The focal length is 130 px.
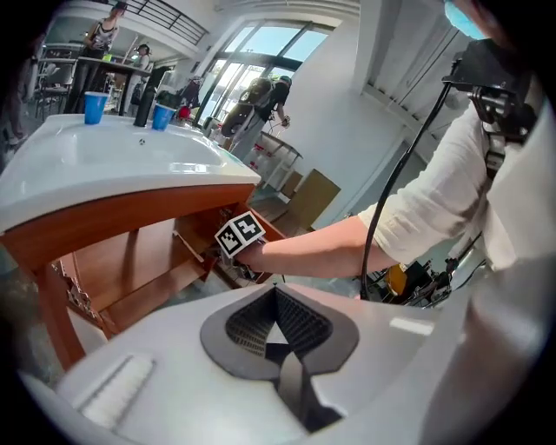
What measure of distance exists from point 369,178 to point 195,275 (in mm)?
2721

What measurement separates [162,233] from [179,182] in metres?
0.398

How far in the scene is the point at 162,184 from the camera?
0.165 meters

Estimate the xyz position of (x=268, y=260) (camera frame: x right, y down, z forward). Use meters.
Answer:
(-0.017, 0.084, 0.267)

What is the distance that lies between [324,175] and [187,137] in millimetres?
2230

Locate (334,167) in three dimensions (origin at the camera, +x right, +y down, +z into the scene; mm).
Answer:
(1008, -939, 2127)

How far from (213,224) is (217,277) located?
498 mm

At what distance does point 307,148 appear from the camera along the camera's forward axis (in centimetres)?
216.0

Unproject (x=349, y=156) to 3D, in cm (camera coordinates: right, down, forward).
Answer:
(127.7, -113.2, 200.5)

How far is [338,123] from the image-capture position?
1.904 meters

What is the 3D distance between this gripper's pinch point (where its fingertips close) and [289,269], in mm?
154

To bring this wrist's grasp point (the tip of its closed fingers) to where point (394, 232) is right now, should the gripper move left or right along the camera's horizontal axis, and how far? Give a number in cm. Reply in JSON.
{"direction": "right", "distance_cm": 18.4}

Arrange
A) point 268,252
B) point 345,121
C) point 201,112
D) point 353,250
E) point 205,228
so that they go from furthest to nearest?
point 201,112 > point 345,121 > point 205,228 > point 268,252 > point 353,250

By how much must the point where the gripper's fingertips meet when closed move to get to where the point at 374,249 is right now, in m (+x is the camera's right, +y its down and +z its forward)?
(0.158, -0.004, 0.080)

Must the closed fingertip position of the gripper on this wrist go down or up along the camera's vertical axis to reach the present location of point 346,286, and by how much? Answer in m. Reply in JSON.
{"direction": "down", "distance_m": 0.931}

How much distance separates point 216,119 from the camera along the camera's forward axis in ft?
6.400

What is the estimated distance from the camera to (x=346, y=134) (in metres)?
1.919

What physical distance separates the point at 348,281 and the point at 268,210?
1.671 m

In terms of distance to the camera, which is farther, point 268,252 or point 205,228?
point 205,228

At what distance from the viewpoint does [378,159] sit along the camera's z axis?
6.108 ft

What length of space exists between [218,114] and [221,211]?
4.019 m

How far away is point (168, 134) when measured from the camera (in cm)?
31.0

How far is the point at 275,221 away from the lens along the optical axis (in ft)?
5.789

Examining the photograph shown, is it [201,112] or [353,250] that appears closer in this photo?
[353,250]

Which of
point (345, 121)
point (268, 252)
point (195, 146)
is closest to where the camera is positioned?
point (268, 252)

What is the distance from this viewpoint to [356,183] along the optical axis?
2084 millimetres

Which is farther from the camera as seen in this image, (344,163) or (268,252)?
(344,163)
